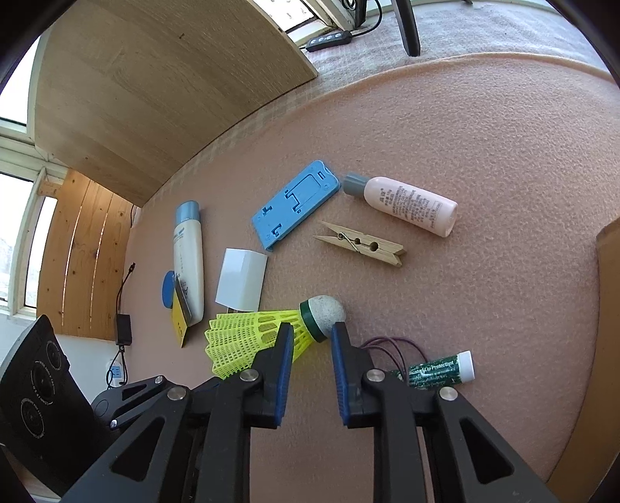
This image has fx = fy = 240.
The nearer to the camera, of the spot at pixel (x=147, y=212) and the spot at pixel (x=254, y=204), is the spot at pixel (x=254, y=204).
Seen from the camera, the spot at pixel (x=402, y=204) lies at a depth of 11.9 centimeters.
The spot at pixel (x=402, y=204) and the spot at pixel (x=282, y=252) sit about 10.0 centimeters from each other.
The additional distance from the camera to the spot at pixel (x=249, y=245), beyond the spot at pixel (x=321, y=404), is 6.5 centimeters.
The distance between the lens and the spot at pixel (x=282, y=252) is 18.5 centimeters.
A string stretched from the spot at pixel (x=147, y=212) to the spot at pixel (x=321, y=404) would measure 54.4 centimeters.
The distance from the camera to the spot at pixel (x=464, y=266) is 11.1 centimeters.
